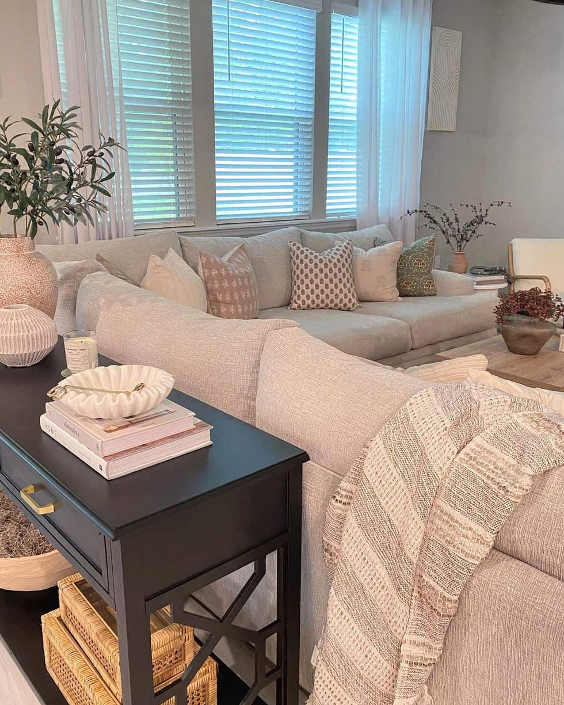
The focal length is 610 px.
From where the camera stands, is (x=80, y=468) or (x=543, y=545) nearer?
(x=543, y=545)

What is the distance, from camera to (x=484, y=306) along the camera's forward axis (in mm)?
4125

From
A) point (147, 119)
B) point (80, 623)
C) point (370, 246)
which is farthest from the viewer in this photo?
point (370, 246)

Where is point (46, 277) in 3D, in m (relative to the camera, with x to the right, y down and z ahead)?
(-0.75, -0.24, 1.93)

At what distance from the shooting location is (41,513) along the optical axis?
1.16 m

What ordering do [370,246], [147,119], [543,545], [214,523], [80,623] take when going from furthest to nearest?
1. [370,246]
2. [147,119]
3. [80,623]
4. [214,523]
5. [543,545]

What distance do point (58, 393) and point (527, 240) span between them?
4.33 metres

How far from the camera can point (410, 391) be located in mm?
1160

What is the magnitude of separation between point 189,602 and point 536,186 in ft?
16.4

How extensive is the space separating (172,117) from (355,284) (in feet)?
5.14

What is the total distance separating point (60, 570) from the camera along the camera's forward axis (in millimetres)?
1611

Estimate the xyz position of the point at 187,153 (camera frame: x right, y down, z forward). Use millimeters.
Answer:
(-602, -1274, 3854)

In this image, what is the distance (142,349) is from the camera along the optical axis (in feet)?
5.54

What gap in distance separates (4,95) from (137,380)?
2.57 meters

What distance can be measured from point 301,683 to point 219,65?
3.59 metres

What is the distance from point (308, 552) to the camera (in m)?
1.32

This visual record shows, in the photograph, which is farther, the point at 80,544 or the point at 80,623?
the point at 80,623

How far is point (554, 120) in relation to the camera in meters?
5.17

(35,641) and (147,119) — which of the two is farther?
(147,119)

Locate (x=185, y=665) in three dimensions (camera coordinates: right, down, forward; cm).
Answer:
(-21, 70, 136)

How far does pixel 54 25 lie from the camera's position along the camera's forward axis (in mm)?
3106

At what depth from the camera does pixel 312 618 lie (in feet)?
4.41

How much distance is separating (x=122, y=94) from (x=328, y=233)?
1579mm
